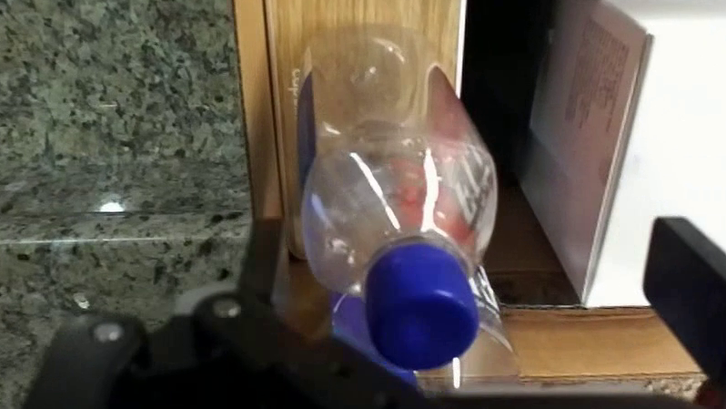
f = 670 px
The distance from the camera to the surface at (x=705, y=181) comes out to 310mm.
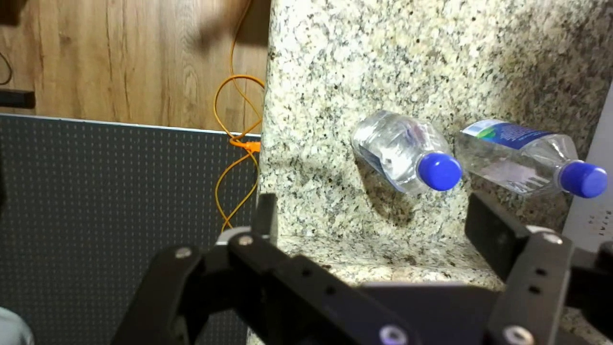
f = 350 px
The distance from the camera to the surface at (x=116, y=155) comes out to 1233mm.
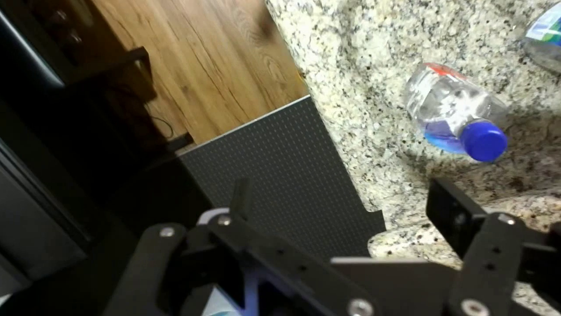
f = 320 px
The distance from the camera to the raised counter at (x=407, y=244) comes out to 402mm.
